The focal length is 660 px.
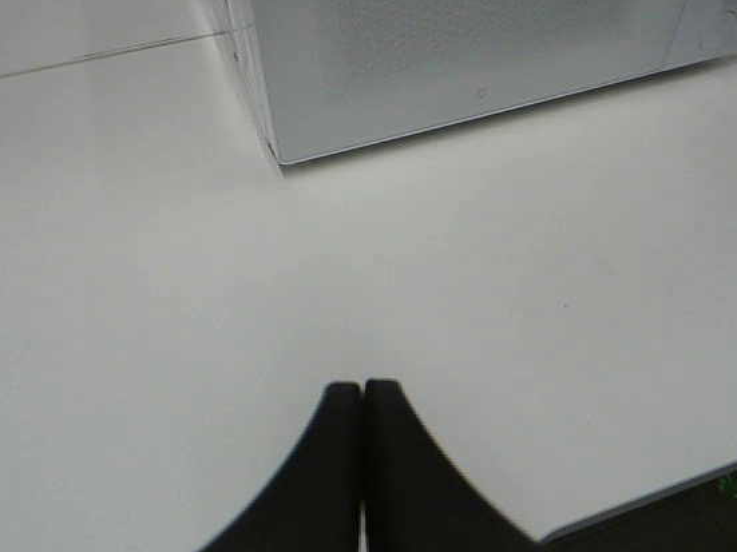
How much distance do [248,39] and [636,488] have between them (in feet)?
1.205

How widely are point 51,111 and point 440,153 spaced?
364 mm

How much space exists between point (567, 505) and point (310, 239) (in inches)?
9.84

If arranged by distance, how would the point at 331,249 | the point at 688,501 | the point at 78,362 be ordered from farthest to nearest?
the point at 688,501 > the point at 331,249 > the point at 78,362

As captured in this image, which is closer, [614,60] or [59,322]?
[59,322]

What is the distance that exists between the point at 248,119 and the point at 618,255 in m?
0.335

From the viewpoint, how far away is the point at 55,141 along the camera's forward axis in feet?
1.914

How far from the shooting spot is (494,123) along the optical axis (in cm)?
57.1

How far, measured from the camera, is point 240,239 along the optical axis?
496 millimetres

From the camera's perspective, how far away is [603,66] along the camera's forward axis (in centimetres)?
55.9

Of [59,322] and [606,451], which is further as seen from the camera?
[59,322]

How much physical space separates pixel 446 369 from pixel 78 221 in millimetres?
311

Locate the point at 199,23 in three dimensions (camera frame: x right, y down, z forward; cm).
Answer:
(-18.1, -27.1, 70.2)

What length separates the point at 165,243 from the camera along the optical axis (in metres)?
0.496

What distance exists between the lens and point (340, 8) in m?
0.430

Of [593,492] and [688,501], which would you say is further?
[688,501]

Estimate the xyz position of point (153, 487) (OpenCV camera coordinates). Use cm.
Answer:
(-12.0, 11.8, 37.4)

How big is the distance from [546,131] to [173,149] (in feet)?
1.053

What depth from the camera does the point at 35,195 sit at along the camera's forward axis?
0.537 m

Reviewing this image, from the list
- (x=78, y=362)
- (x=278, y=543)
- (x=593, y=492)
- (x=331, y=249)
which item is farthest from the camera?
(x=331, y=249)

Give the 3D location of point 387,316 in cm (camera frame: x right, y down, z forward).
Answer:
(1.3, 2.7, 44.4)

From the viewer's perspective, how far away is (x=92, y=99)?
0.622 m

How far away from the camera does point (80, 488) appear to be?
0.375 m
